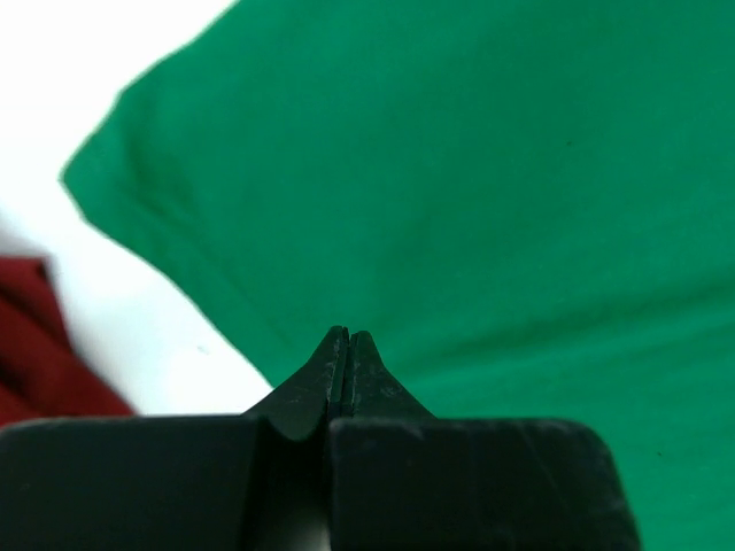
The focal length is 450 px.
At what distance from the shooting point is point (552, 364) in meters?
0.182

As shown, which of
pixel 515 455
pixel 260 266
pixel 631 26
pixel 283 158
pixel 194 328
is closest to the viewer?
pixel 515 455

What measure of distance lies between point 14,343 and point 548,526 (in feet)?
0.746

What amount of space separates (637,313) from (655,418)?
0.053 metres

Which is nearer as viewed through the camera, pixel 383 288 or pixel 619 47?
pixel 619 47

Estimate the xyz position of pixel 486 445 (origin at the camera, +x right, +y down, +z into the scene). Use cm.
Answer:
(0.8, 1.2, 3.3)

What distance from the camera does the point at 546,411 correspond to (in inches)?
7.60

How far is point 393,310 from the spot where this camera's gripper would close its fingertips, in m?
0.035

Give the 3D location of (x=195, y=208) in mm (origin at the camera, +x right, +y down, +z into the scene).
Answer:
(-66, -28, 170)

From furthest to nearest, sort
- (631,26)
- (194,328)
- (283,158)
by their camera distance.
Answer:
(194,328), (283,158), (631,26)

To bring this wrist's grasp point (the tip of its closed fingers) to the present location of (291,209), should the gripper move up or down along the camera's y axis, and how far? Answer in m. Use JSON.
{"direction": "up", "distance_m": 0.043}

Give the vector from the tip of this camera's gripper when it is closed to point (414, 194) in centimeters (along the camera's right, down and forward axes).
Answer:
(2.1, -4.7, 0.8)

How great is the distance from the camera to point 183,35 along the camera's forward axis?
145 millimetres

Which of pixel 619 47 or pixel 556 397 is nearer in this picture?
pixel 619 47

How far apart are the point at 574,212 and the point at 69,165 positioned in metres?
0.188

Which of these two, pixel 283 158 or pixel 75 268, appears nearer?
pixel 283 158

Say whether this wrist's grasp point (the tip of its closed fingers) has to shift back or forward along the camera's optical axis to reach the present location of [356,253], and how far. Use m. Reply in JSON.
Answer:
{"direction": "forward", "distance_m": 0.021}

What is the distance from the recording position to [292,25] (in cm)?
14.0

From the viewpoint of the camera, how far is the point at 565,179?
0.490 feet

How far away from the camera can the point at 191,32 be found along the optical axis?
0.145 m

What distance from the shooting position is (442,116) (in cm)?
14.4

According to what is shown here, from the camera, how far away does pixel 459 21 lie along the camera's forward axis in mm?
133

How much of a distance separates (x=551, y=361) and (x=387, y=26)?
137 mm

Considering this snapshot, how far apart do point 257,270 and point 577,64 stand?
0.131m

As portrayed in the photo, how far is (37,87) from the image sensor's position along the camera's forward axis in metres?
0.159

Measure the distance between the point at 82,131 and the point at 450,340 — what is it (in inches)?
6.35

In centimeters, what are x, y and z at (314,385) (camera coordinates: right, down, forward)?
(-1.1, 2.1, 9.1)
